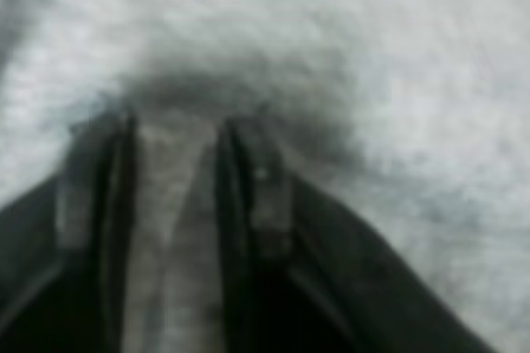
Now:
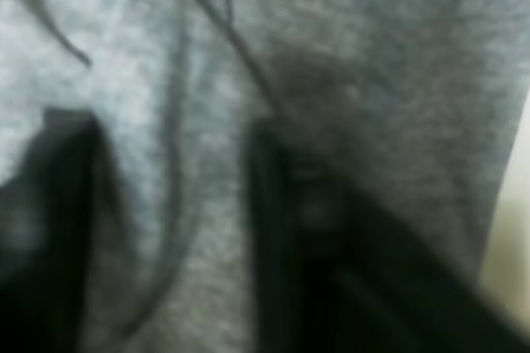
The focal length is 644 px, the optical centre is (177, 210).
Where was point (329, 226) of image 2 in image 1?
on the gripper
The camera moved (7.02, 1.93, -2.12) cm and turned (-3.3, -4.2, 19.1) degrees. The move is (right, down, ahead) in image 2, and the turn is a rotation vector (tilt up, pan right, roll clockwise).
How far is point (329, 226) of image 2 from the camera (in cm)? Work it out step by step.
Same point in image 1: it moves with the camera, so can't triangulate
Depth by eye ≈ 8.2 cm
